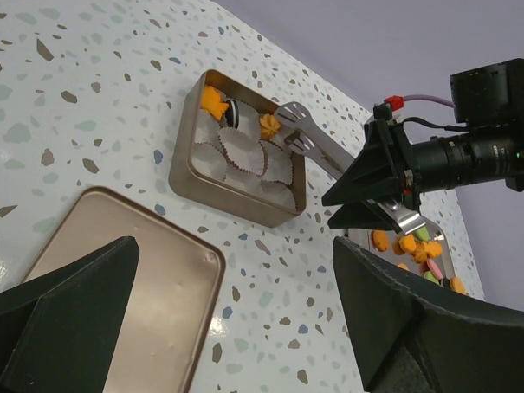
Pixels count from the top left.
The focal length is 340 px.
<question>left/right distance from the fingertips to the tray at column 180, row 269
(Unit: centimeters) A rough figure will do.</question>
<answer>7 cm left</answer>
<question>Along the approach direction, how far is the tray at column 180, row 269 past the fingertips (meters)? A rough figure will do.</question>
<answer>0.11 m</answer>
